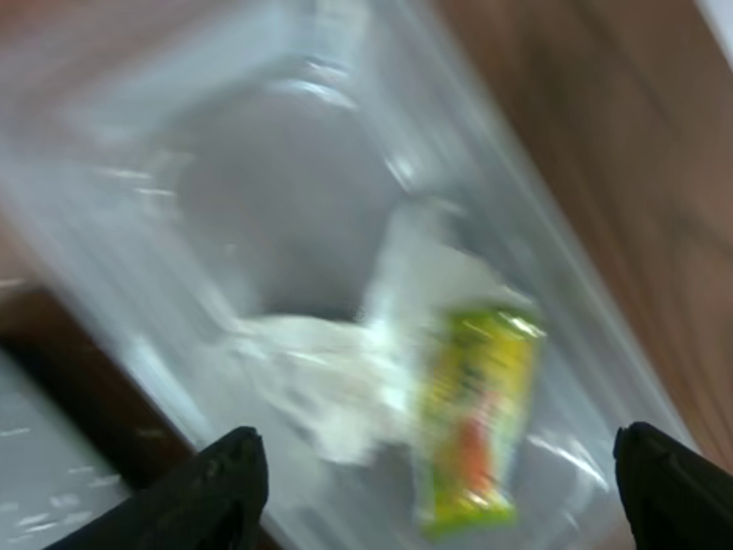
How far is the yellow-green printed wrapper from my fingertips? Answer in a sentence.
The separation between the fingertips and the yellow-green printed wrapper measures 14.0 cm.
